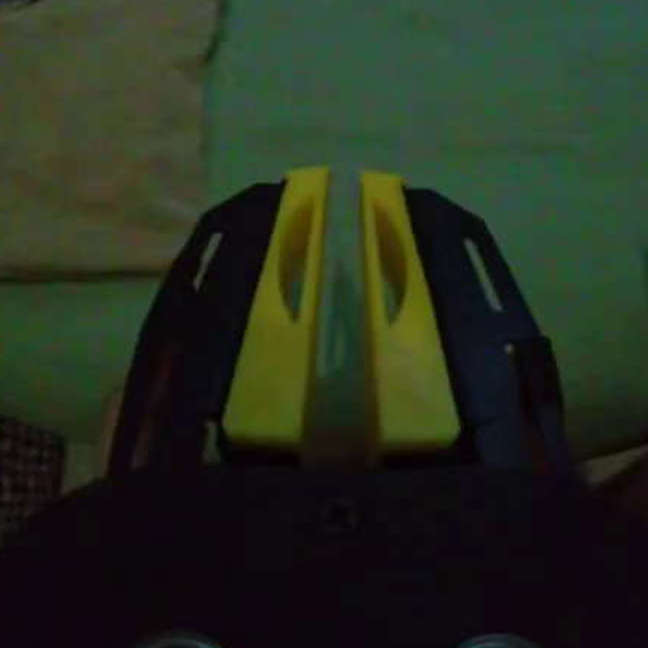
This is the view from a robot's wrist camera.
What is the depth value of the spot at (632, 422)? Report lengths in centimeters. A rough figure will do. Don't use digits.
thirty-two centimetres
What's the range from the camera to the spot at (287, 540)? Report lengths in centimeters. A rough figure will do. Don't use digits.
five centimetres
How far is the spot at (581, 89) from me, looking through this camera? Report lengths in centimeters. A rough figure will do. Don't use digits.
thirty-seven centimetres
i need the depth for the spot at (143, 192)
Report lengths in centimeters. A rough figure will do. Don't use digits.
thirty-five centimetres
